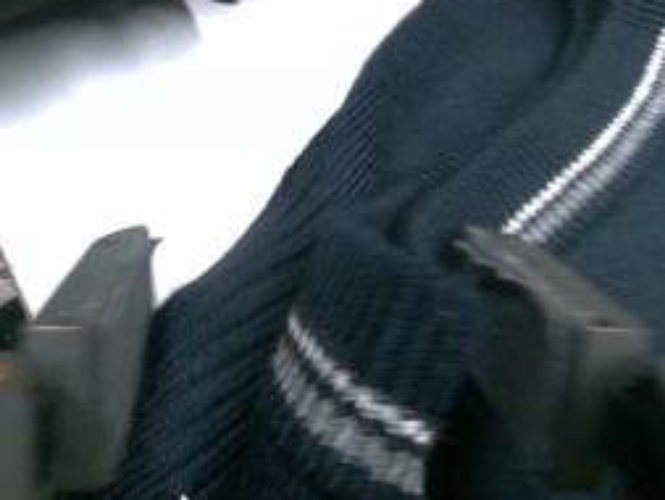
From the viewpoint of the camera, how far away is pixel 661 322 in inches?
4.51

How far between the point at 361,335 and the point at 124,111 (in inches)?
3.31

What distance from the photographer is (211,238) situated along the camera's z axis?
0.388 feet

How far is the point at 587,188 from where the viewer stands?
124 mm

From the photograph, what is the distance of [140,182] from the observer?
120 millimetres

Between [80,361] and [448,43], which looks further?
[448,43]

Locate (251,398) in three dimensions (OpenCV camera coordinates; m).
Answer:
(-0.012, 0.022, 0.082)

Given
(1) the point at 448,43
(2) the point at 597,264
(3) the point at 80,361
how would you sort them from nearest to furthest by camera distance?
(3) the point at 80,361, (2) the point at 597,264, (1) the point at 448,43

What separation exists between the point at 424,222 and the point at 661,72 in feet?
0.28

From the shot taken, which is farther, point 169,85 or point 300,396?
point 169,85

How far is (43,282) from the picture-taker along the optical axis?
0.347ft

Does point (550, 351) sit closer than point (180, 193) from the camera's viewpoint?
Yes

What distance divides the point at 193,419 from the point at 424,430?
0.03m

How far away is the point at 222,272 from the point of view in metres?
0.10

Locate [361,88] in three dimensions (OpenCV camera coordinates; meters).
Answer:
(0.006, -0.033, 0.120)

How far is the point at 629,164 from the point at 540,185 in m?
0.02

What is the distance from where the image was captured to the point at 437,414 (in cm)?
7.4

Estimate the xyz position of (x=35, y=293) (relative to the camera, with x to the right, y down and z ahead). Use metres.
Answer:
(-0.058, 0.008, 0.105)

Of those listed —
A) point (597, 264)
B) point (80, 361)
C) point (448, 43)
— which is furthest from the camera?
point (448, 43)

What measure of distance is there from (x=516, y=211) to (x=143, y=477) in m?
0.08

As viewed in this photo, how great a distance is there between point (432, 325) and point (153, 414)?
0.04m

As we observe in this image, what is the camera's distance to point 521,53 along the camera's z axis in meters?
0.15

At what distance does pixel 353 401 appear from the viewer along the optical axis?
2.91 inches
